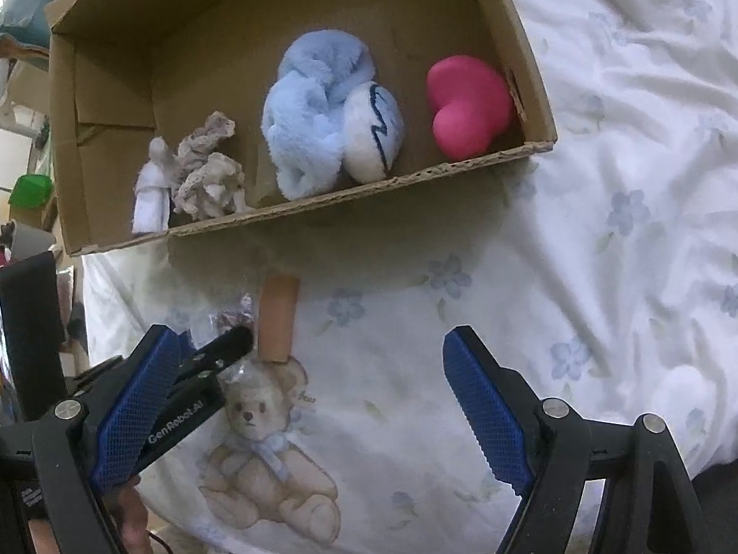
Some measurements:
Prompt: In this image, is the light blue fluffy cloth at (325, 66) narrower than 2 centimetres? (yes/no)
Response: no

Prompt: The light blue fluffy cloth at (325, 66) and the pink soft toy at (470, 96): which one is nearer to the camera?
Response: the pink soft toy

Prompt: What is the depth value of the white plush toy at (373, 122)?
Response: approximately 6.4 inches

